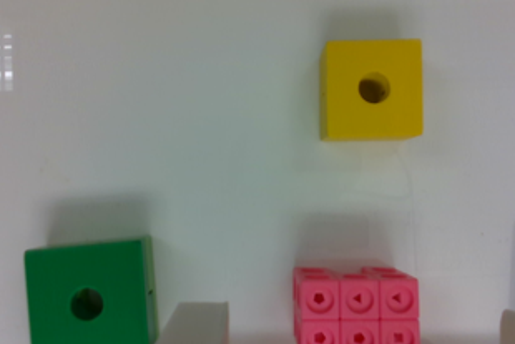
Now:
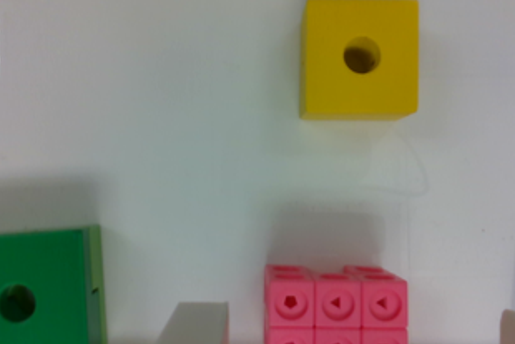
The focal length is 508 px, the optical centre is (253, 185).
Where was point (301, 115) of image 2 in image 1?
[322, 138]
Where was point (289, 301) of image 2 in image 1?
[318, 298]
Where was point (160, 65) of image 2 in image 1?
[199, 97]
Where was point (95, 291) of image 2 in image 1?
[150, 292]
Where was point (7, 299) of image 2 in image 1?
[77, 301]
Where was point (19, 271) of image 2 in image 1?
[88, 277]
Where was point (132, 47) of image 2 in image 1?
[175, 82]
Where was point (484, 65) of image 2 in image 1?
[479, 91]
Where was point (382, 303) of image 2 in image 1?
[397, 298]
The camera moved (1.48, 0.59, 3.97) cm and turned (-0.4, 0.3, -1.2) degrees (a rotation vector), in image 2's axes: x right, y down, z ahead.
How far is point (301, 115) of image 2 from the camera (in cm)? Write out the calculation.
Same point in image 1: (322, 138)
Lens distortion: small
With the camera's turn undone = (322, 138) rotated by (0.4, -0.3, 1.2) degrees = (320, 136)
Disparity in y = 136 − 115 = 21 px
Pixels from centre = 136 − 185 = -49 px
Depth = (focal length × move down − pixels from centre × move ahead) / disparity = (508 × 0.59 − (-49) × 3.97) / 21 = (299.72 − (-194.53)) / 21 = 494.25 / 21 = 23.5 cm
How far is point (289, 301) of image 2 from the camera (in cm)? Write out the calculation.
Same point in image 1: (318, 298)
Lens distortion: small
With the camera's turn undone = (318, 298) rotated by (0.4, -0.3, 1.2) degrees = (313, 296)
Disparity in x = 313 − 289 = 24 px
Pixels from centre = 313 − 253 = 60 px
Depth = (focal length × move right − pixels from centre × move ahead) / disparity = (508 × 1.48 − 60 × 3.97) / 24 = (751.84 − 238.2) / 24 = 513.64 / 24 = 21.4 cm
